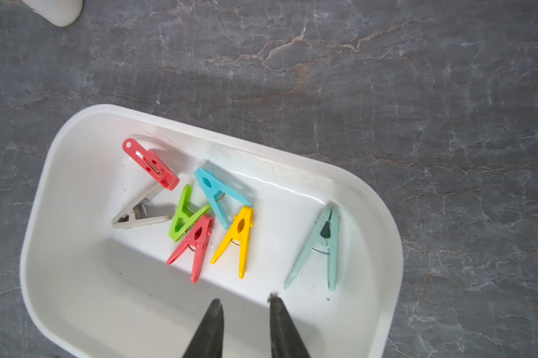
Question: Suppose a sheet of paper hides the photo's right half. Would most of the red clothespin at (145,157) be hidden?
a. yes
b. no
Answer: b

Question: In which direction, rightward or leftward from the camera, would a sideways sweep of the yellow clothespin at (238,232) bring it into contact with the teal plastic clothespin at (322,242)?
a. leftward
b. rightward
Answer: b

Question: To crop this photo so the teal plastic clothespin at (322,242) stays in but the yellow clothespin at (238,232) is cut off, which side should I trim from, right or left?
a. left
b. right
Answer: a

